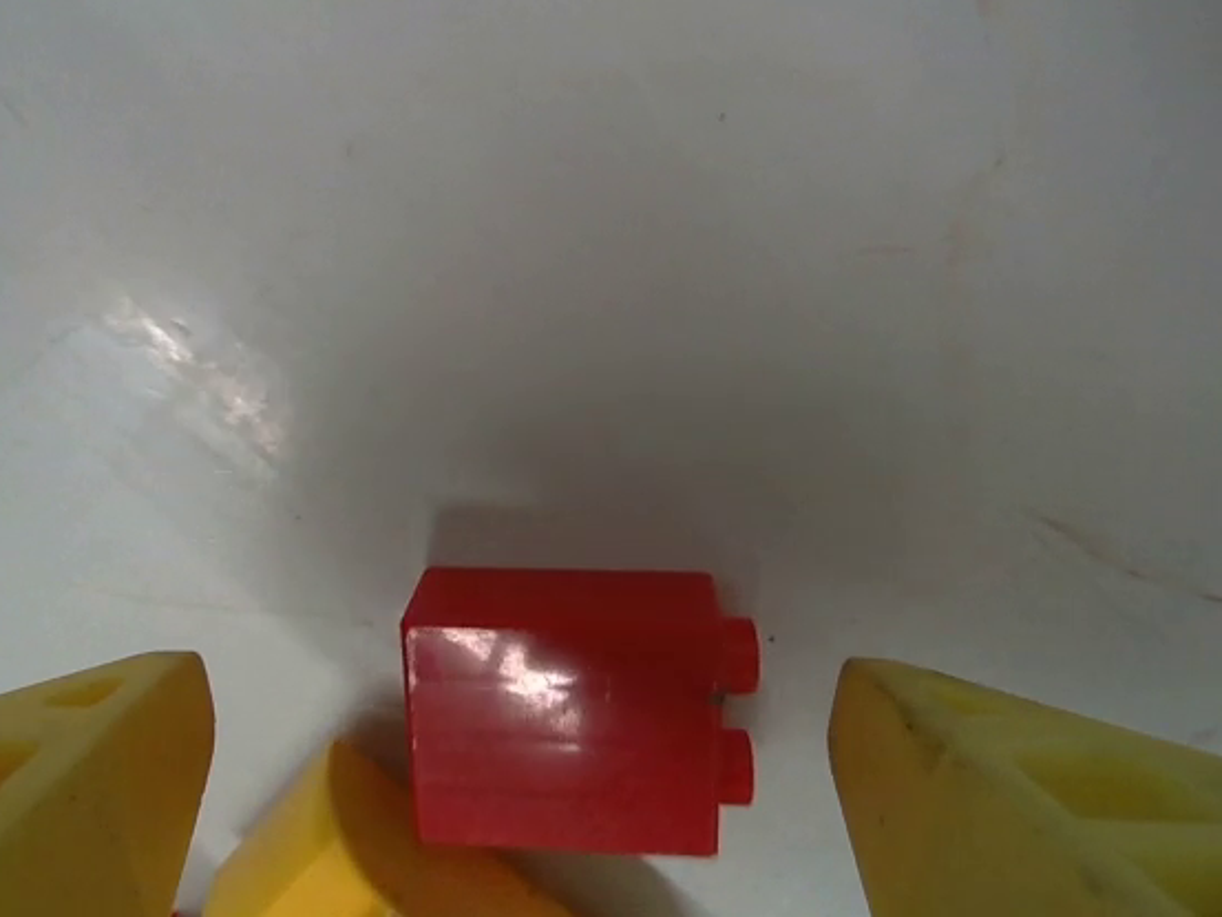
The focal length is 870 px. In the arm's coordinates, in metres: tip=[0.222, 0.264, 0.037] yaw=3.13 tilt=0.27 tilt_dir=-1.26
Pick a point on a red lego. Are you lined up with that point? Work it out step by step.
Red lego: pixel (571, 736)
Going straight down, the gripper lands at: (529, 655)
Error right in the picture ≈ 0.005 m
Error up in the picture ≈ -0.010 m
Picture right, in the arm's axes = (cos(yaw), sin(yaw)) = (cos(3.13), sin(3.13)) = (-1.000, 0.012)
Picture up, in the arm's axes = (-sin(yaw), cos(yaw)) = (-0.012, -1.000)
Move = error right * picture right + error up * picture up = 0.005 * (-1.000, 0.012) + (-0.010) * (-0.012, -1.000) = (-0.005, 0.010) m
Goal = tip + move = (0.222, 0.264) + (-0.005, 0.010) = (0.217, 0.274) m
Length of the move = sqrt((-0.005)^2 + 0.010^2) = 0.011 m
Lined up (within 0.02 m)? 0.011 < 0.02, so yes
